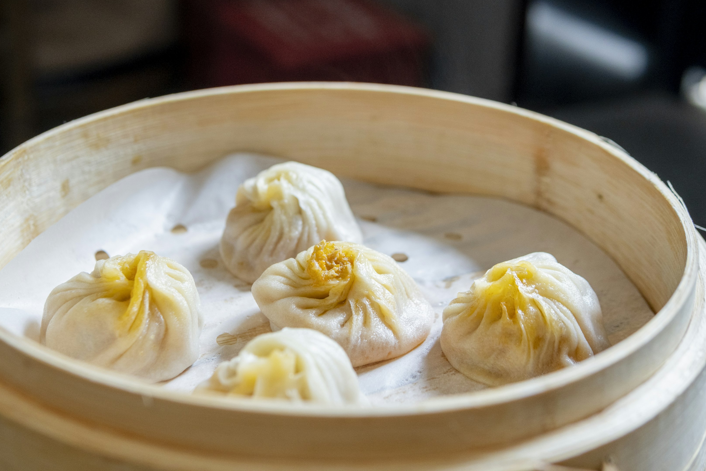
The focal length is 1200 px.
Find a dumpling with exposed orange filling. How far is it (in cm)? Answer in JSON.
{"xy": [347, 300], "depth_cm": 35.3}
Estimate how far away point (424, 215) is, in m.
0.402
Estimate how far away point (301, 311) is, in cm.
34.7
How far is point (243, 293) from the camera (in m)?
0.371
